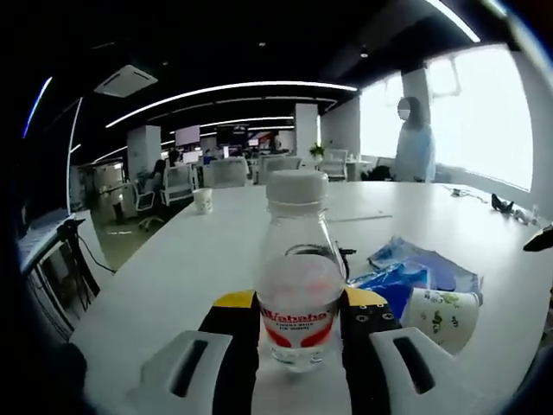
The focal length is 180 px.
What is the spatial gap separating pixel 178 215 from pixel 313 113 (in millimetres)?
5799

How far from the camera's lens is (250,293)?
0.317 feet

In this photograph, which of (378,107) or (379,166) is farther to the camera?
(378,107)

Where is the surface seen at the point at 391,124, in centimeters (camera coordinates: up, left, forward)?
(178.6, -194.8, 297.9)

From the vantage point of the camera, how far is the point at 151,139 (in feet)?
12.522

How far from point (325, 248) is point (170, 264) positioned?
353mm

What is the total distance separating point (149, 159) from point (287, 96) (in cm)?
441.6

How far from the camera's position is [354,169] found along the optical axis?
10.407 ft

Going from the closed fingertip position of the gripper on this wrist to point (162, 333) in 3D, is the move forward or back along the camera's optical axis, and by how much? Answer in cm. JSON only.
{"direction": "forward", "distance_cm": 2.4}

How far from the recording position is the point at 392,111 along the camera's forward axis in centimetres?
286.6

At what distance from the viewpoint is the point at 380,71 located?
2.643 meters

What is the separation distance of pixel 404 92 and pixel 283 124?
4.075 meters

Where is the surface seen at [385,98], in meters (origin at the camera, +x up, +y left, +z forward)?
(2.427, -1.924, 2.948)

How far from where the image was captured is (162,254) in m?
0.328

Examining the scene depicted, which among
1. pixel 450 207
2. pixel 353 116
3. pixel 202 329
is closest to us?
pixel 202 329

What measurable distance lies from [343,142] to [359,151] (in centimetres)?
91.3

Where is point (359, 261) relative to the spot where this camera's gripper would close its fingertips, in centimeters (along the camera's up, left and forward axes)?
(-3.6, -12.1, 18.4)

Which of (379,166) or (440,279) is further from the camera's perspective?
(379,166)

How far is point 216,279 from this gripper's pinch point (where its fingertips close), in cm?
20.0

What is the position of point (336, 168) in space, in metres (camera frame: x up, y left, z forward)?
(0.829, -0.772, 3.237)

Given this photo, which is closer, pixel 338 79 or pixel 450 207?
pixel 450 207

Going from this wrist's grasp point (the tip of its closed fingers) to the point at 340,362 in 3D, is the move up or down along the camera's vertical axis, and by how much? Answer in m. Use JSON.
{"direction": "down", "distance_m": 0.100}

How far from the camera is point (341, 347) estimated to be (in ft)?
0.502

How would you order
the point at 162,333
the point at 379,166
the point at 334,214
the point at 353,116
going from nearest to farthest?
the point at 162,333, the point at 334,214, the point at 379,166, the point at 353,116

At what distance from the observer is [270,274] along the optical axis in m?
0.080

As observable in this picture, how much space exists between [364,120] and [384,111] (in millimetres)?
834

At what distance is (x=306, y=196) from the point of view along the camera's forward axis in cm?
7.4
